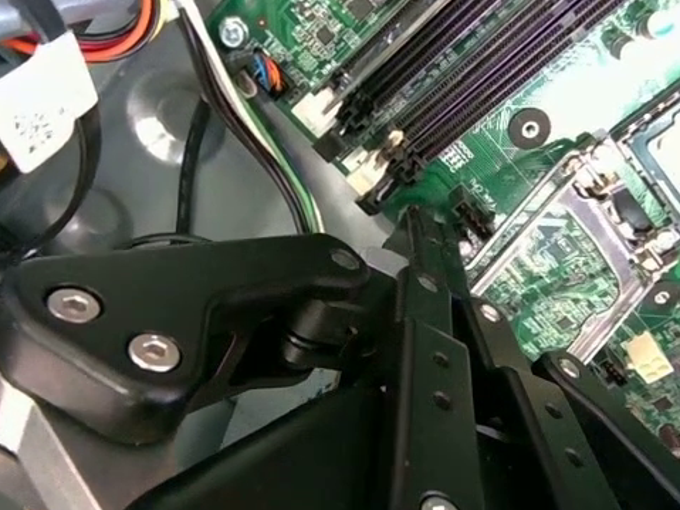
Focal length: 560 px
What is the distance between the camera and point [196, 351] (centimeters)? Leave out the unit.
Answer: 7.6
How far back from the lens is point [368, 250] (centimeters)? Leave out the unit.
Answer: 13.5
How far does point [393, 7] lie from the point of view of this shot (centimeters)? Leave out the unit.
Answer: 14.7
